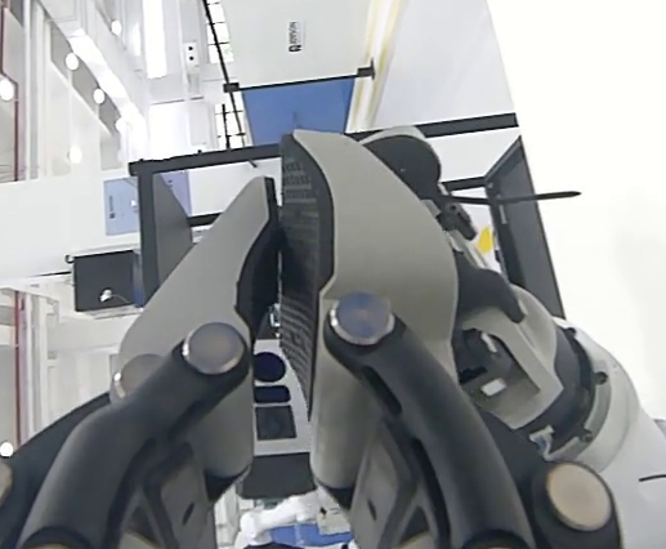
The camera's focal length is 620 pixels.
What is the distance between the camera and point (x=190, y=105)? about 5037 millimetres
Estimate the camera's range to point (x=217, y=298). about 102 millimetres
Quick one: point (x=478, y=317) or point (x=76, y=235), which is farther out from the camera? point (x=76, y=235)
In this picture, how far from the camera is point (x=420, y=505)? about 77 millimetres
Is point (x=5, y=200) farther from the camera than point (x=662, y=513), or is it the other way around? point (x=5, y=200)
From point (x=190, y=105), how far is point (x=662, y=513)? about 5128 millimetres
